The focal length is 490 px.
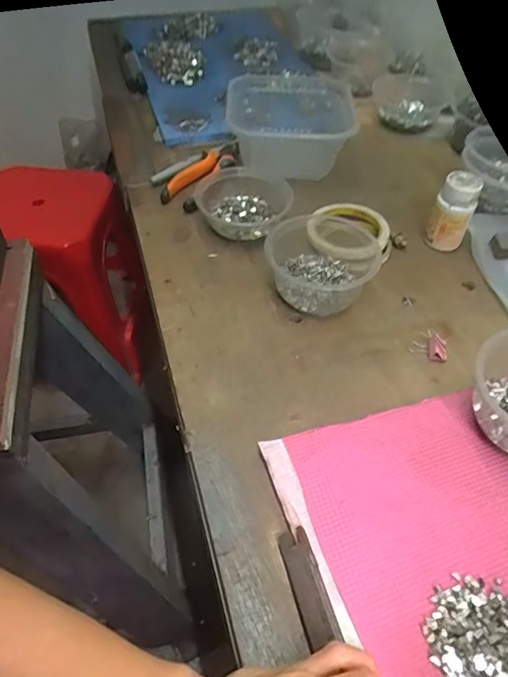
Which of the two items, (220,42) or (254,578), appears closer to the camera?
(254,578)

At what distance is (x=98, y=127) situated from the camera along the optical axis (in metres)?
1.429

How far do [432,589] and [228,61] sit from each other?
908mm

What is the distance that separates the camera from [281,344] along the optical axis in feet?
1.612

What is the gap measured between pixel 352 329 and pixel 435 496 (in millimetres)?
182

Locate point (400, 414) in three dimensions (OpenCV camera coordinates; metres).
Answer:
(0.129, 0.067, 0.431)

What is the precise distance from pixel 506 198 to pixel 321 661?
0.563 metres

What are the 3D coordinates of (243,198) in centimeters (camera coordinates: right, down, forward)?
(-1.3, -17.6, 61.9)

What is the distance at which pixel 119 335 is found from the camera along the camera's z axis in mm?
1174

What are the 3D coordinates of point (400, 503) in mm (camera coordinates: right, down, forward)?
(114, 128, 381)

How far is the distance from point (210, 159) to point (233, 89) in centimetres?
11.1

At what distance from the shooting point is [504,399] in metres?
0.429

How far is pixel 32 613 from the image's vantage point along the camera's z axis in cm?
31.0

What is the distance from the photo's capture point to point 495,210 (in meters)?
0.627

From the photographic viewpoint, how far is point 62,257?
99.4 cm

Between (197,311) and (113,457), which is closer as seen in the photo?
(197,311)

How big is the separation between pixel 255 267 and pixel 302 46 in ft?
1.957

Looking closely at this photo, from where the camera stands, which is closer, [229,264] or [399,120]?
[229,264]

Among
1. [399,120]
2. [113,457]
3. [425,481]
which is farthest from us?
[113,457]

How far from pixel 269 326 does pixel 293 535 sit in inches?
8.47

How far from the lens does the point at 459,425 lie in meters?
0.424

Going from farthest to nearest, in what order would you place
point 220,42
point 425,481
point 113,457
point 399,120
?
1. point 113,457
2. point 220,42
3. point 399,120
4. point 425,481

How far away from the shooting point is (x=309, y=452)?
40.4cm
